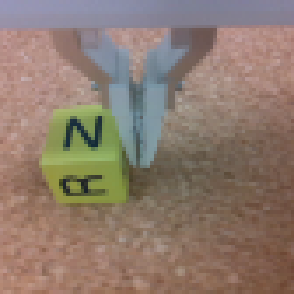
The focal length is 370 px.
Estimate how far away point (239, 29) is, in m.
0.28
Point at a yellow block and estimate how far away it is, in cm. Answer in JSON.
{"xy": [85, 159], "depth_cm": 17.7}
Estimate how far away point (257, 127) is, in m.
0.21
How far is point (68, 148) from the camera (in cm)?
18.1
